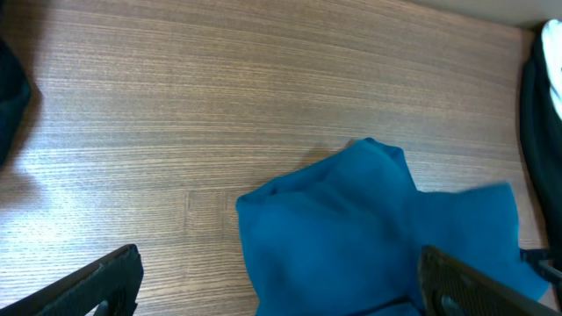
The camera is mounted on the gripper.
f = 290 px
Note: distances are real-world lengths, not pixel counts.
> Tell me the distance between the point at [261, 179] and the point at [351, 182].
approx 9.6 centimetres
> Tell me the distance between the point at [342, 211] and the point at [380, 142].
approx 11.9 centimetres
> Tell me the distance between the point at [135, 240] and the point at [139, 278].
approx 18.7 centimetres
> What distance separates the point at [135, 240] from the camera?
Depth: 25.7 centimetres.
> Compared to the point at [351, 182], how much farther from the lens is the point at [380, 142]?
Estimated 5.5 centimetres.
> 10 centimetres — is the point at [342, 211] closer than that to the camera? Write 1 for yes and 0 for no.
0
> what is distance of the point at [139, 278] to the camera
It's roughly 9.4 centimetres from the lens.
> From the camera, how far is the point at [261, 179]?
30.3 centimetres or so.
